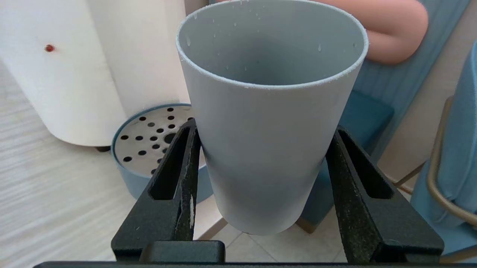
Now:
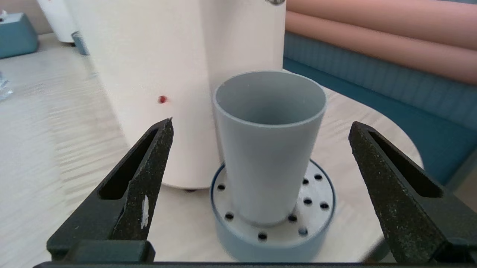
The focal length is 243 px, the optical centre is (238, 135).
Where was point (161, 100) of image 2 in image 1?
[48, 49]
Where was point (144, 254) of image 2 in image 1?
on the gripper
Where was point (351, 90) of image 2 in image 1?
hidden
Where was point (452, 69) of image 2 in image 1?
[370, 50]
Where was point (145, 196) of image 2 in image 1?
on the gripper
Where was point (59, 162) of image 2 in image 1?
out of view
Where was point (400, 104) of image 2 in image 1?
hidden
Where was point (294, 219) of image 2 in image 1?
hidden
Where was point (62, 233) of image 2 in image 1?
on the gripper
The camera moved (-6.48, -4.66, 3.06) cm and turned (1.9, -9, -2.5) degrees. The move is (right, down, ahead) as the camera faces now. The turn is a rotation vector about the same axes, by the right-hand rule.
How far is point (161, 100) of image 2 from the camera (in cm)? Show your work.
Same point in image 1: (48, 49)
Lens distortion: small
Without the rotation = (48, 49) rotated by (-1.9, 9, 2.5) degrees = (108, 59)
Disparity in x = 108 − 161 = -53 px
Pixels from centre = 108 − 238 = -130 px
Depth = (focal length × move right − pixels from centre × move ahead) ÷ disparity = (243 × (-6.48) − (-130) × 3.06) ÷ (-53) = (-1574.64 − (-397.8)) ÷ (-53) = -1176.84 ÷ (-53) = 22.2 cm
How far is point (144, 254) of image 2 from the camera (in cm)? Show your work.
Same point in image 1: it moves with the camera, so can't triangulate
Estimated depth ≈ 6.2 cm
